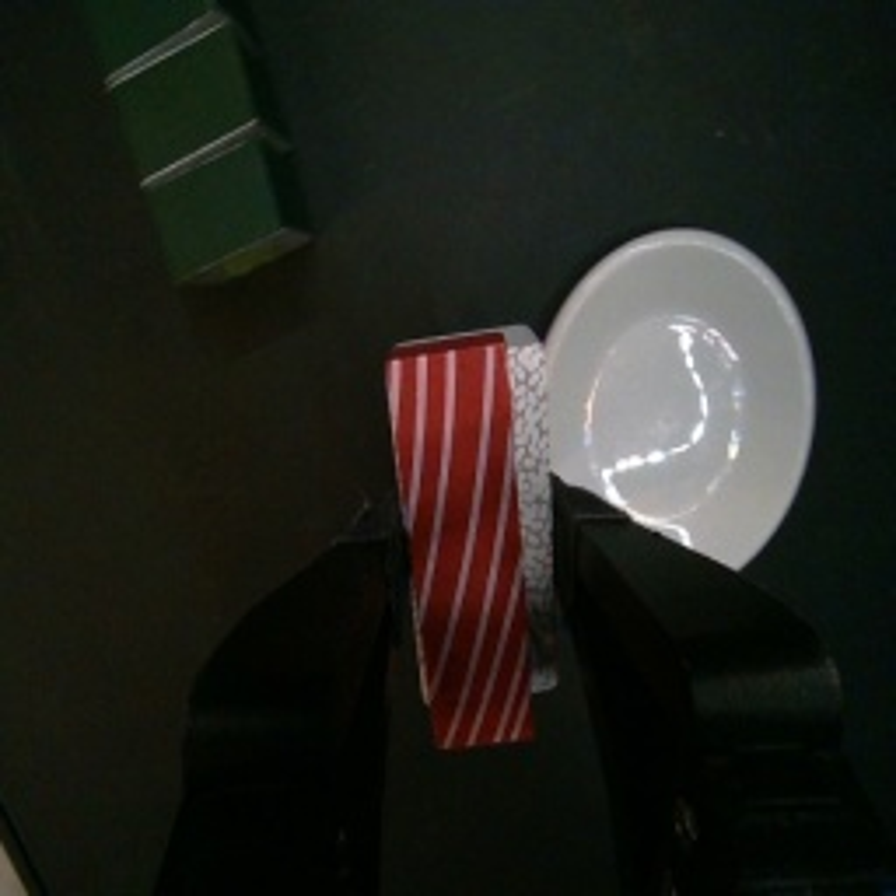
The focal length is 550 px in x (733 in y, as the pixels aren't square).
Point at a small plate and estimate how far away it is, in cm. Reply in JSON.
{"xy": [684, 379], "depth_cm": 24.3}
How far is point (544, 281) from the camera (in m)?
0.242
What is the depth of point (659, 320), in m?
0.239
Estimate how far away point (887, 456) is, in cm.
24.7
